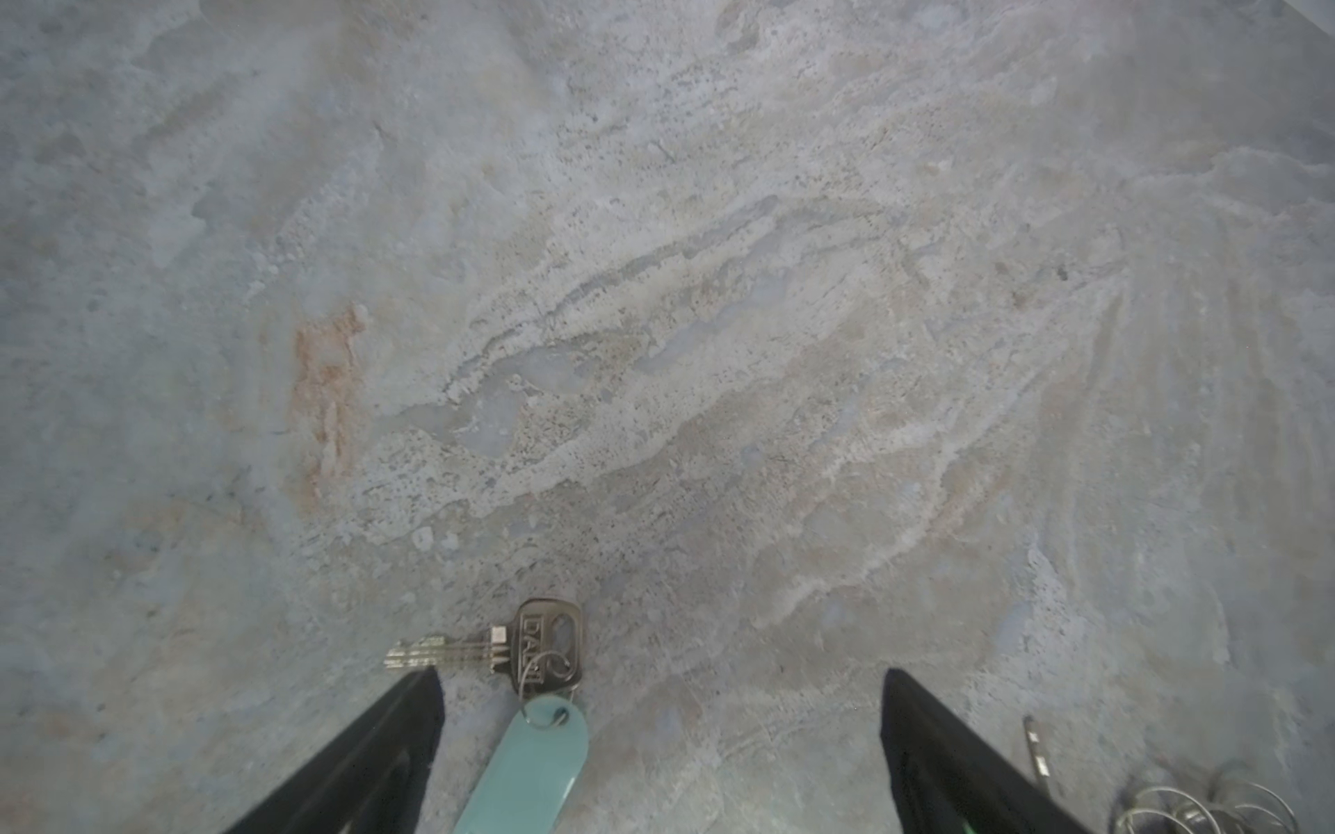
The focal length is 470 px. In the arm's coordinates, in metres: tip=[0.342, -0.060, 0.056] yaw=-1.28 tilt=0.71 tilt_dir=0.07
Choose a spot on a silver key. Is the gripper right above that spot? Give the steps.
Silver key: pixel (548, 642)
Spot straight below the gripper: (632, 642)
Offset right in the picture ≈ -0.024 m
Offset up in the picture ≈ 0.001 m
Picture right, in the arm's axes = (cos(yaw), sin(yaw)) = (cos(-1.28), sin(-1.28)) = (0.287, -0.958)
Picture up, in the arm's axes = (-sin(yaw), cos(yaw)) = (0.958, 0.287)
Move = offset right × picture right + offset up × picture up = -0.024 × (0.287, -0.958) + 0.001 × (0.958, 0.287) = (-0.006, 0.023) m
New position = tip + move = (0.342, -0.060) + (-0.006, 0.023) = (0.336, -0.037) m
Length of the move = √((-0.006)² + 0.023²) = 0.024 m
Lined up (within 0.02 m)? 0.024 ≥ 0.02, so no
